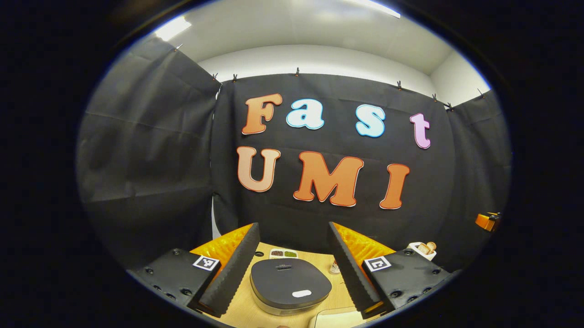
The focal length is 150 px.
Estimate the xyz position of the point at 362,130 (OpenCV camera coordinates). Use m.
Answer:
(0.415, -0.239, 0.763)

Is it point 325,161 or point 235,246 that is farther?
point 325,161

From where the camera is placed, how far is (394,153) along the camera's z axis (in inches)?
27.92

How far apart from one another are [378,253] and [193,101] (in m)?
1.181

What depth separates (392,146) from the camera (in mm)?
714

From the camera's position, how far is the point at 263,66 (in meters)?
0.948

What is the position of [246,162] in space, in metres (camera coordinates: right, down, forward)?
(-0.308, -0.023, 0.949)

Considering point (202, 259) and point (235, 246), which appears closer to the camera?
point (202, 259)

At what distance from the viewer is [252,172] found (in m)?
0.934

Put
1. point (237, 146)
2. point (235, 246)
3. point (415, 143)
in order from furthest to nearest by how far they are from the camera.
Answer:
1. point (237, 146)
2. point (415, 143)
3. point (235, 246)

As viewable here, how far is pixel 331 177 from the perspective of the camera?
0.783 metres

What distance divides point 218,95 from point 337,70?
39.17 inches

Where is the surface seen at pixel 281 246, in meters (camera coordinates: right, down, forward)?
(-0.069, 0.633, 0.862)

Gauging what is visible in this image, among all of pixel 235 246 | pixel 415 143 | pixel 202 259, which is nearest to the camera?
pixel 202 259

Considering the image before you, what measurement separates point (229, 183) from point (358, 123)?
1004 mm

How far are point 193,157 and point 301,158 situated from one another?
28.74 inches

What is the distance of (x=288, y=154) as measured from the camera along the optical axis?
85.4cm

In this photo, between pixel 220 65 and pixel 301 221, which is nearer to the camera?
pixel 301 221

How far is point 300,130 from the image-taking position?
2.794 feet

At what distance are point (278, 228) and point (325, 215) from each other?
31.8cm

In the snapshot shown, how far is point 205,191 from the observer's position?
94.6 cm

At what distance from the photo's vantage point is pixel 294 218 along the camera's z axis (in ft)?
2.751

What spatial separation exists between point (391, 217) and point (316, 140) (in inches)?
28.06
